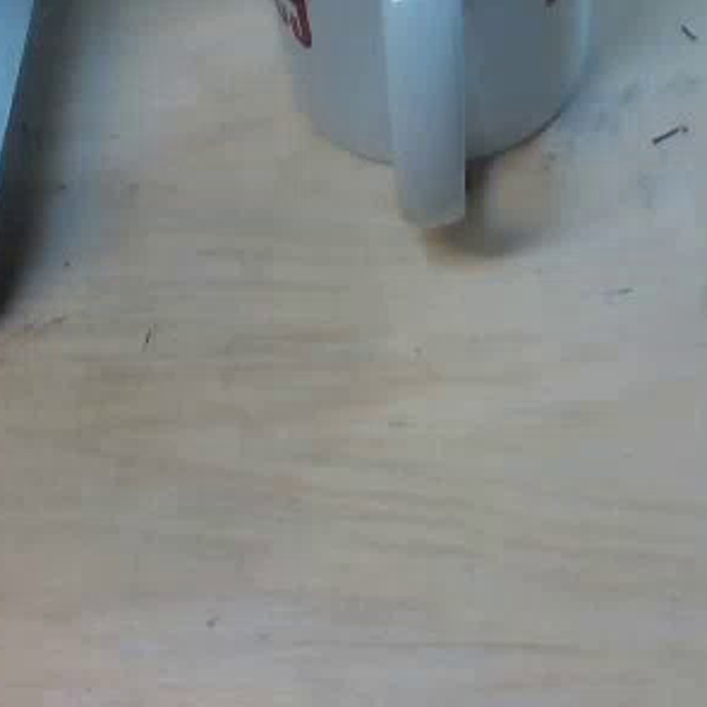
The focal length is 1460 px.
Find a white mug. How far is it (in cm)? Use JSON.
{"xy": [432, 8], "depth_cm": 29.8}
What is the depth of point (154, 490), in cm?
33.4
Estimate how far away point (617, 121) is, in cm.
37.6
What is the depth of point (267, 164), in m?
0.38
